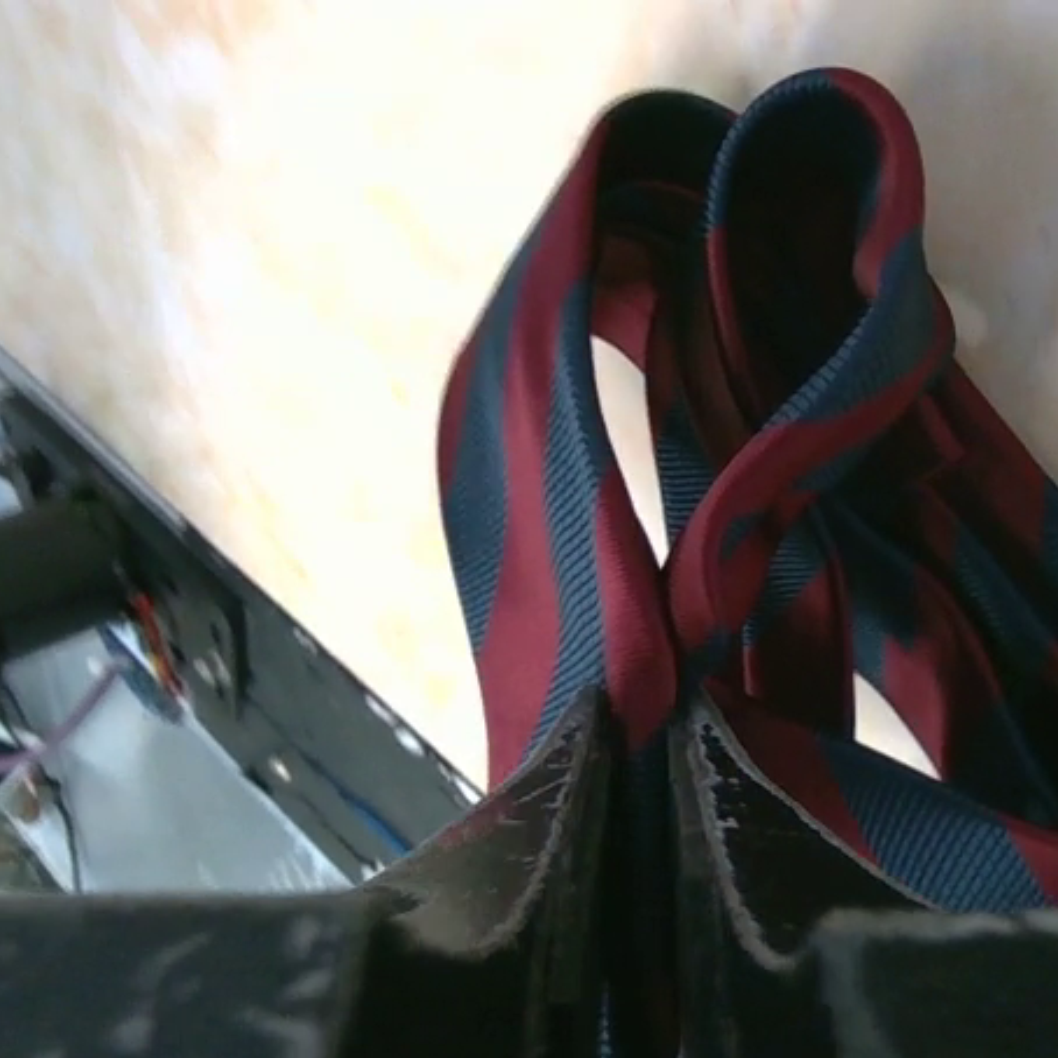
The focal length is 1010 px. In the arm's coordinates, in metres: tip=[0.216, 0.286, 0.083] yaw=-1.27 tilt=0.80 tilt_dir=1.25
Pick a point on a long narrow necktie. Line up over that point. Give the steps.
Long narrow necktie: at (886, 553)
Going straight down, the gripper lands at: (875, 556)
Gap right in the image ~ 0.015 m
Gap up in the image ~ 0.014 m
Image right, in the arm's axes = (cos(yaw), sin(yaw)) = (cos(-1.27), sin(-1.27)) = (0.296, -0.955)
Image up, in the arm's axes = (-sin(yaw), cos(yaw)) = (0.955, 0.296)
Move = gap right * image right + gap up * image up = 0.015 * (0.296, -0.955) + 0.014 * (0.955, 0.296) = (0.018, -0.010) m
Goal = tip + move = (0.216, 0.286) + (0.018, -0.010) = (0.234, 0.276) m
Distance to move = sqrt(0.018**2 + (-0.010)**2) = 0.021 m
Already lined up (within 0.02 m)? 0.021 >= 0.02, so no
